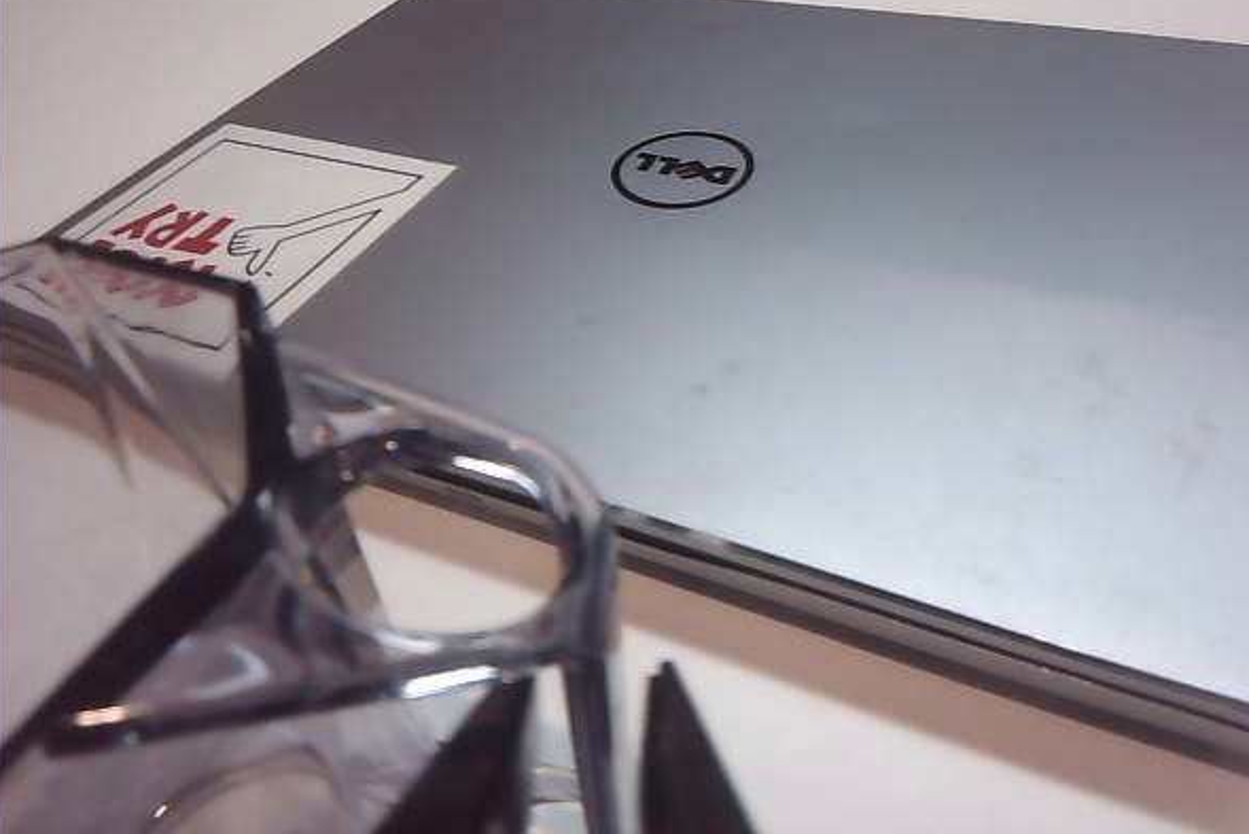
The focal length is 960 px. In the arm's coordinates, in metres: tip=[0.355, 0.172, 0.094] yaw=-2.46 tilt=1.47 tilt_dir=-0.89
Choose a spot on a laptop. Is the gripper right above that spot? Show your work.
Laptop: pixel (885, 304)
Spot straight below the gripper: below the picture
Gap right in the picture ≈ 0.050 m
Gap up in the picture ≈ 0.124 m
Picture right, in the arm's axes = (cos(yaw), sin(yaw)) = (cos(-2.46), sin(-2.46)) = (-0.777, -0.630)
Picture up, in the arm's axes = (-sin(yaw), cos(yaw)) = (0.630, -0.777)
Move = gap right * picture right + gap up * picture up = 0.050 * (-0.777, -0.630) + 0.124 * (0.630, -0.777) = (0.039, -0.128) m
Goal = tip + move = (0.355, 0.172) + (0.039, -0.128) = (0.394, 0.044) m
Length of the move = sqrt(0.039^2 + (-0.128)^2) = 0.134 m
Lined up (within 0.02 m)? 0.134 >= 0.02, so no
